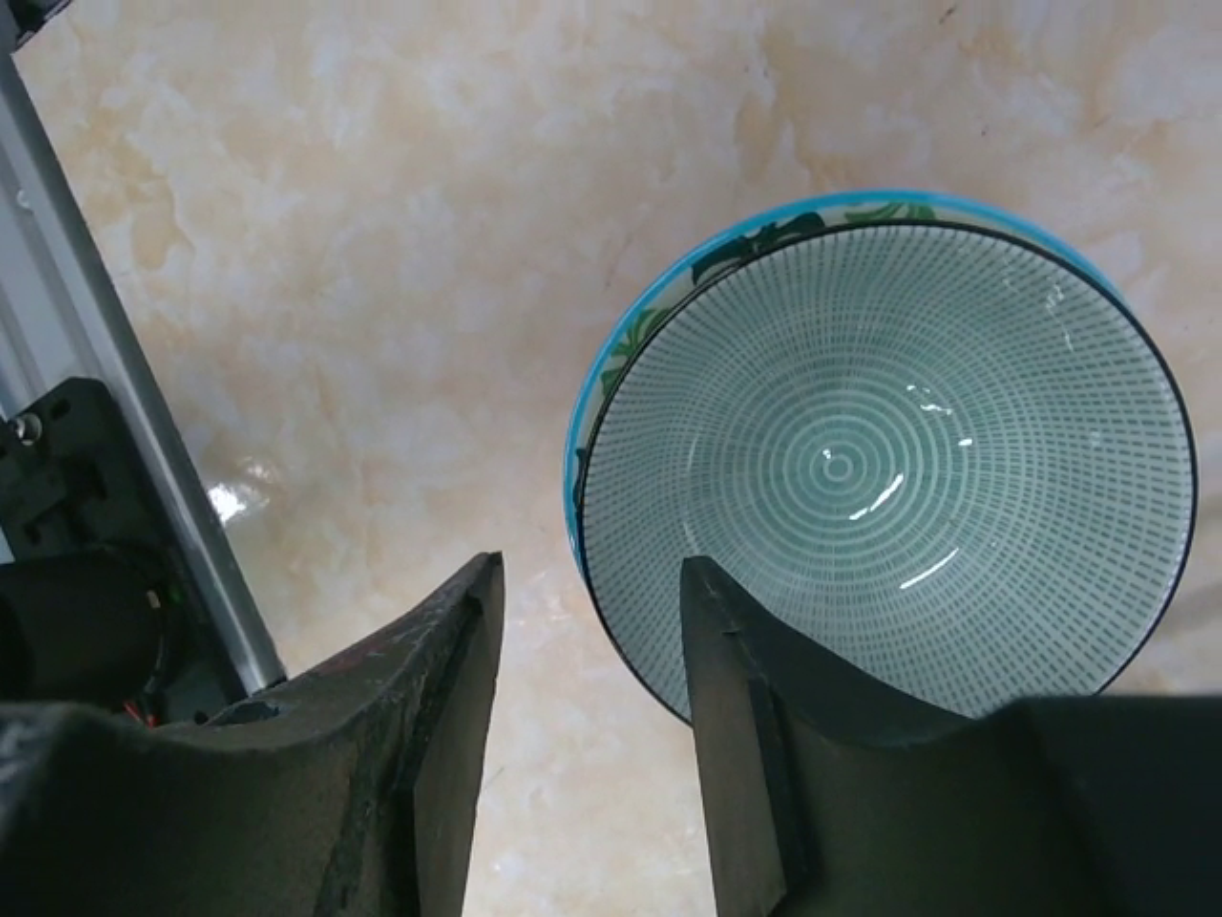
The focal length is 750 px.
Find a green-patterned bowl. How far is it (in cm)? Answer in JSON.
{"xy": [902, 411], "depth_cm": 16.7}
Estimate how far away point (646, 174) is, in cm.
25.2
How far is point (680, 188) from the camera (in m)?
0.250
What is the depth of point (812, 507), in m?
0.187
